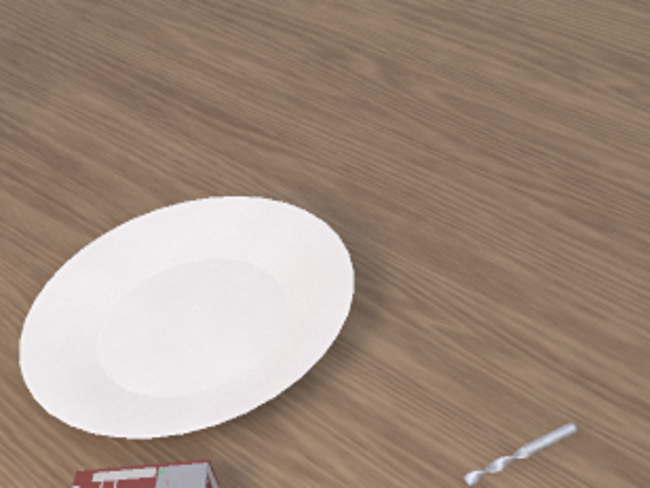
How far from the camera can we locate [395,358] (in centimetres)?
89.1

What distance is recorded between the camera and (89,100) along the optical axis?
3.978 ft

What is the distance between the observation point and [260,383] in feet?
2.89

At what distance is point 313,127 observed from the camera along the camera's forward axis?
110.7cm

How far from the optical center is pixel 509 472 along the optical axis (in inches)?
31.52
